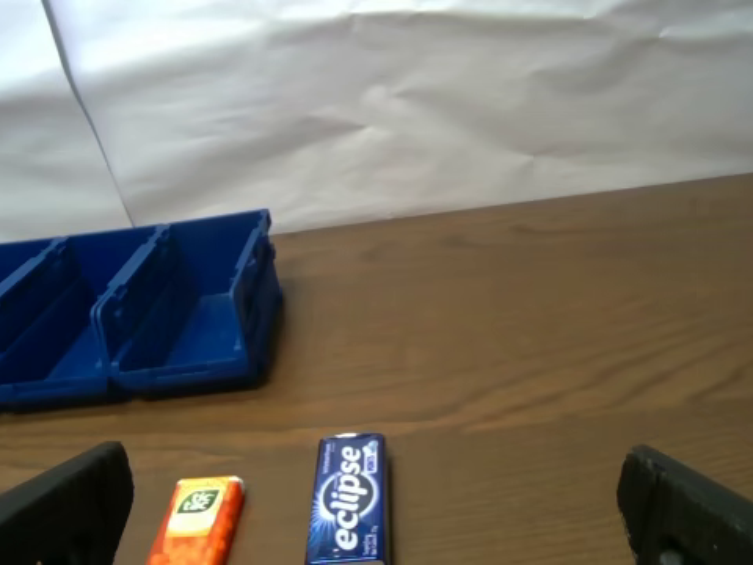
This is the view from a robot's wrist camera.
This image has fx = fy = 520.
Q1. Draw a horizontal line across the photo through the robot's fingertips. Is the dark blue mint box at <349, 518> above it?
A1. No.

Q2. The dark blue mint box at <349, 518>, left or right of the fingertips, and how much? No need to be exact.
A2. Close to 2 cm left.

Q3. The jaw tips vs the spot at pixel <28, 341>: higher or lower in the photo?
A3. The jaw tips are lower in the photo.

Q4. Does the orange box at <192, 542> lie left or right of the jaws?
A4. Left, that's it.

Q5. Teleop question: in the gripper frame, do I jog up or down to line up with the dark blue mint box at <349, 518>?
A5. Shift down.

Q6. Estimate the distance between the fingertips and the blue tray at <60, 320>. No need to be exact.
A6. The gap is 45 cm.

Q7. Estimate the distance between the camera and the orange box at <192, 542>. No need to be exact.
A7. Its depth is about 26 cm.

